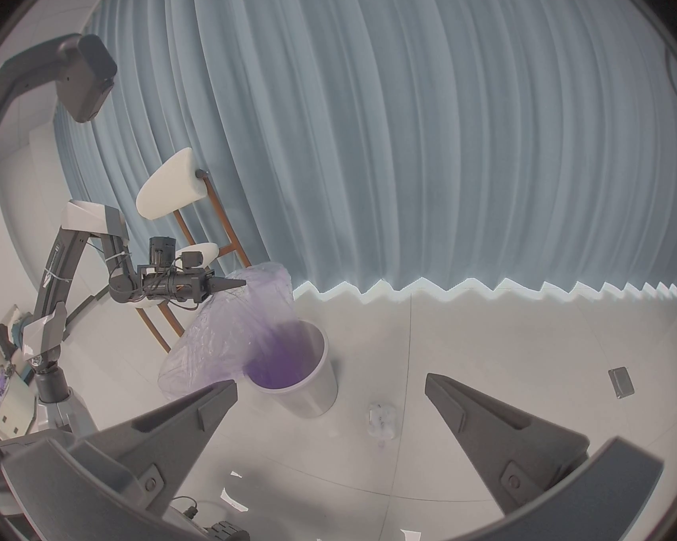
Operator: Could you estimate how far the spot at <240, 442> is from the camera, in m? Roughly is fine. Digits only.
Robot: 0.46
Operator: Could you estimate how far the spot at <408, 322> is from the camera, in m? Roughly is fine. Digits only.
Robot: 0.72
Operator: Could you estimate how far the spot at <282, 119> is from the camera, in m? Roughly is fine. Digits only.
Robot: 0.60
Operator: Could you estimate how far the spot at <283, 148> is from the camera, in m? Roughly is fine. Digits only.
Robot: 0.65
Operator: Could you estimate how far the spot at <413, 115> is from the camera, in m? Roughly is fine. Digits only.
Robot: 0.53
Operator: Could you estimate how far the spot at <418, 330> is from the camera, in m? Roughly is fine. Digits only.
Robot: 0.68
